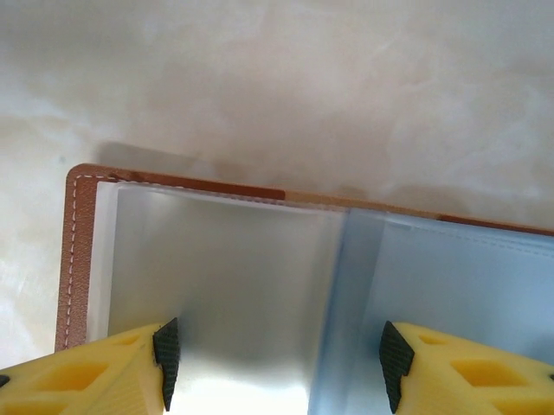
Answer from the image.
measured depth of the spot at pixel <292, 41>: 9.3 cm
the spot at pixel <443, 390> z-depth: 6.0 cm
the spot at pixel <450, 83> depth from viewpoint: 9.4 cm
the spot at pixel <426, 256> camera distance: 9.5 cm
